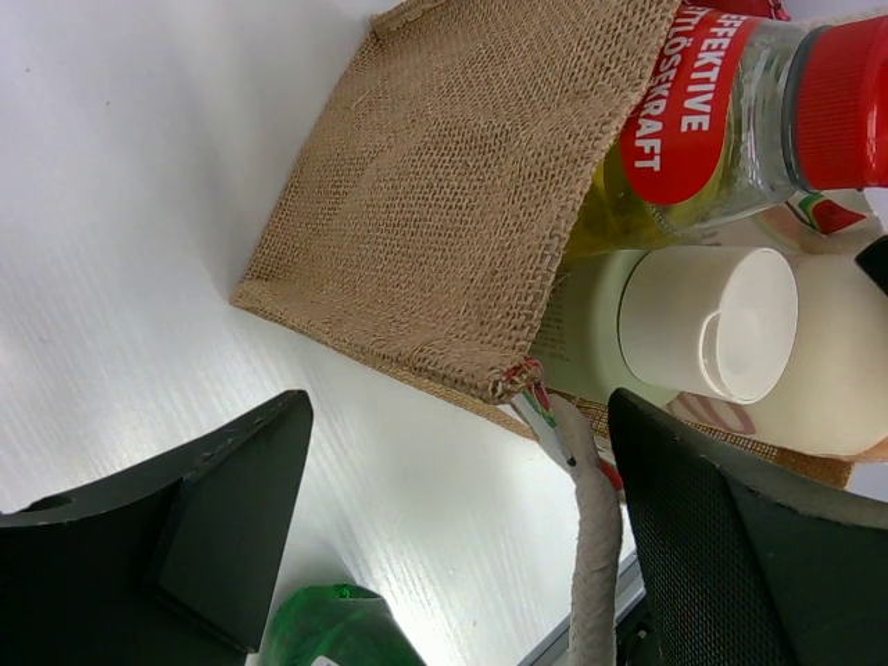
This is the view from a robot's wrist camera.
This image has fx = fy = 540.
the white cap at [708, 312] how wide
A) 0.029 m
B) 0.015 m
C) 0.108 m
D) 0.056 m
D)
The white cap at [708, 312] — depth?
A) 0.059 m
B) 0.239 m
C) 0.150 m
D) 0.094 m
C)
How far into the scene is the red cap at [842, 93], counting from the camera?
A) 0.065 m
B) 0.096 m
B)
